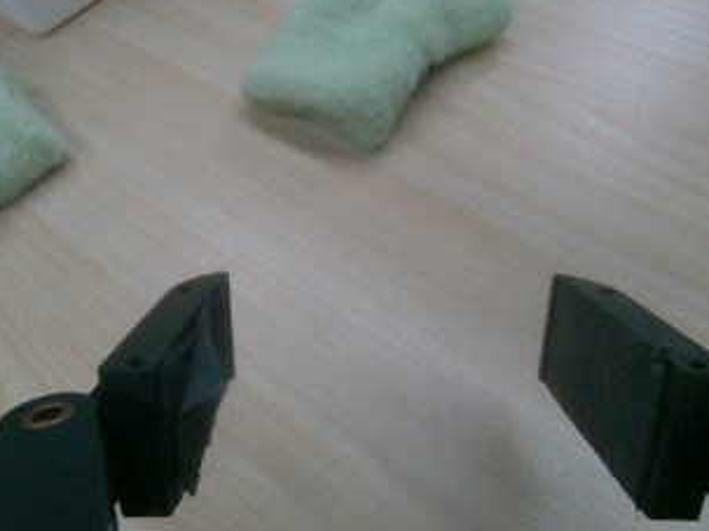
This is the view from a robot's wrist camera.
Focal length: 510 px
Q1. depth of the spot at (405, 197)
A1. 0.165 metres

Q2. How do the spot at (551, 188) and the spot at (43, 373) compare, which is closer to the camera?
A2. The spot at (43, 373)

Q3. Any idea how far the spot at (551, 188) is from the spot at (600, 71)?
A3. 0.061 metres

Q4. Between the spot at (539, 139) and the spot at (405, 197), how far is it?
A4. 0.051 metres

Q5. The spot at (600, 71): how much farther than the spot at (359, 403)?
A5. 0.058 metres

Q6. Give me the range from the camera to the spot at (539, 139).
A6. 0.173 metres

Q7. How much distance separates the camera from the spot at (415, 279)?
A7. 0.149 metres

